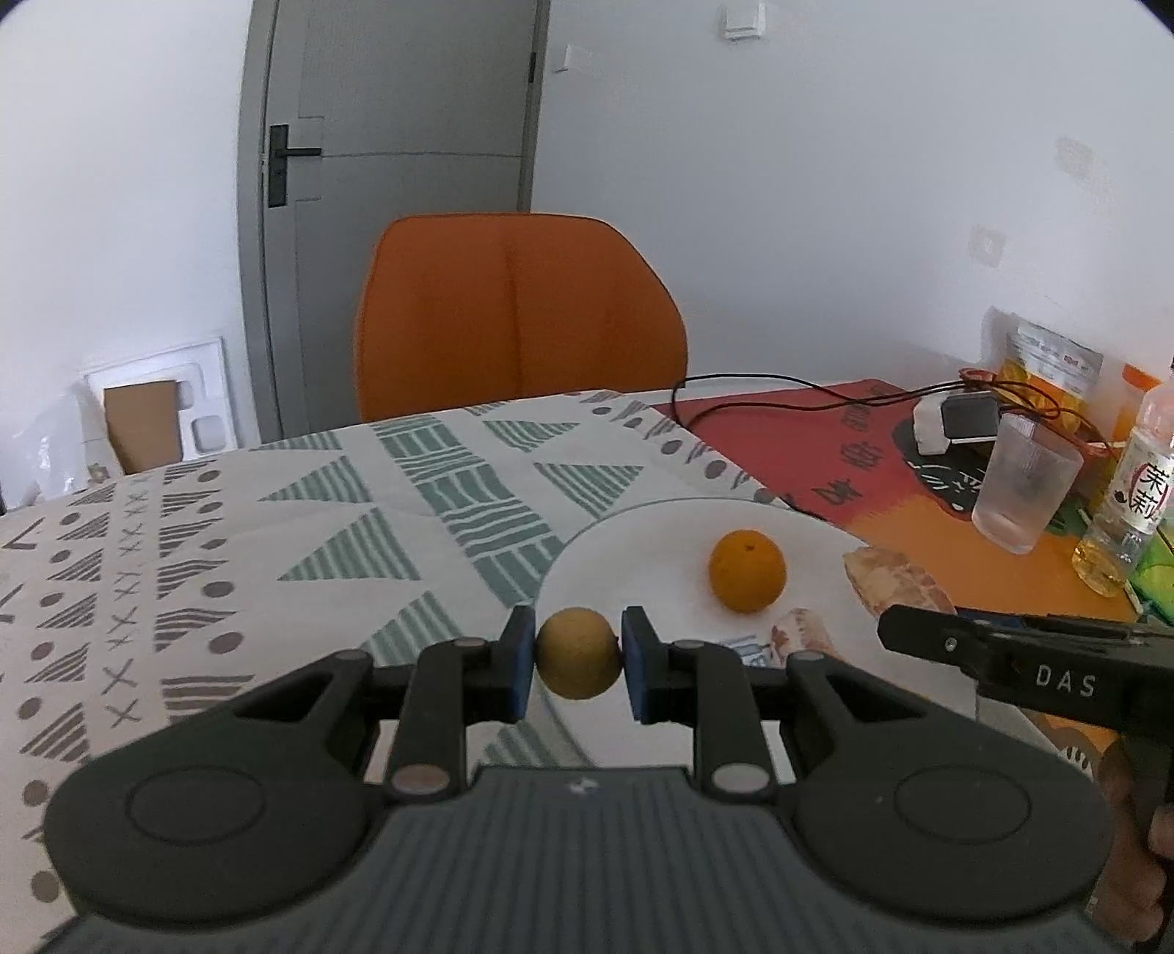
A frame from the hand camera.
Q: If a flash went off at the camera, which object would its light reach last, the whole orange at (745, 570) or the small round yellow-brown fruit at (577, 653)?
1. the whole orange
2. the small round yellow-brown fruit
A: 1
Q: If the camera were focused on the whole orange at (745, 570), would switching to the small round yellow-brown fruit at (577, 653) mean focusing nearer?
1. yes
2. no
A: 1
